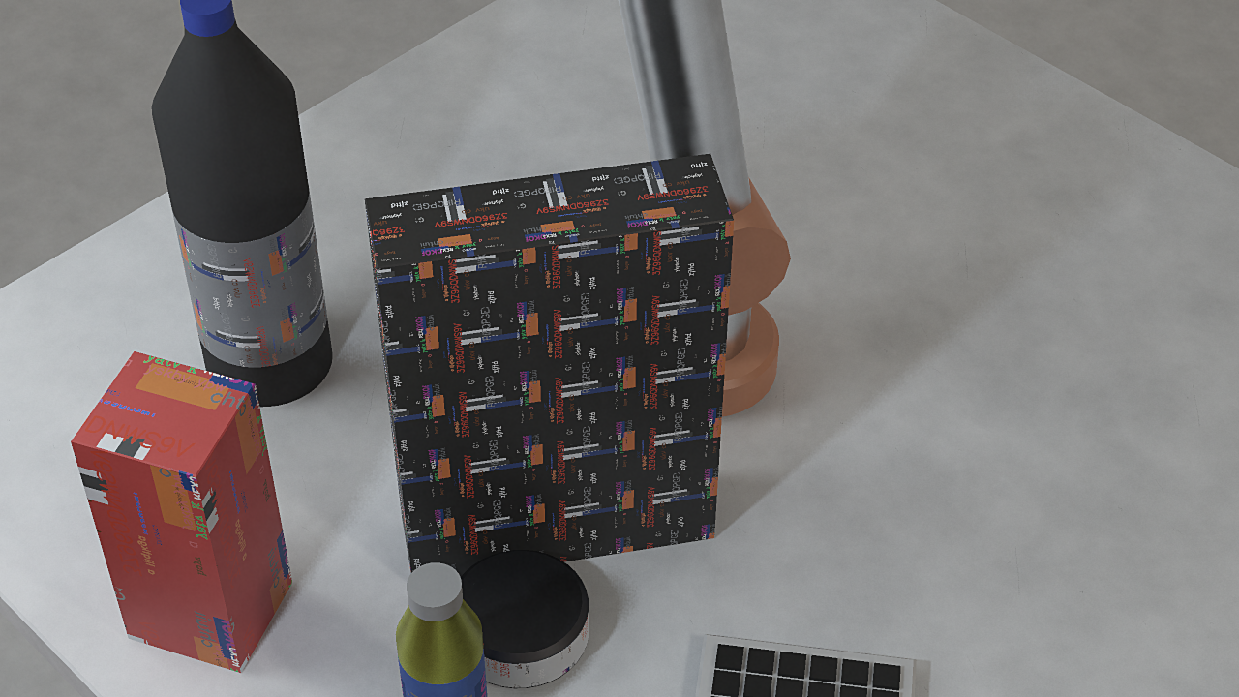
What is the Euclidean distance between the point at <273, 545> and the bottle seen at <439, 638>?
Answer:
about 0.2 meters
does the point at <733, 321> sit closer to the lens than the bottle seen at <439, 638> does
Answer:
no
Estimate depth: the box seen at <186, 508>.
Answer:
about 1.1 meters
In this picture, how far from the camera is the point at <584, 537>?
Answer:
about 1.3 meters
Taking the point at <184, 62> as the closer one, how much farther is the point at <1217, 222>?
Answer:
about 0.3 meters
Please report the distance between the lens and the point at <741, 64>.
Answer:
about 1.7 meters
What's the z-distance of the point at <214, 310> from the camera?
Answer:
about 1.3 meters
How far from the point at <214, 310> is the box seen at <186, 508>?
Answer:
about 0.2 meters
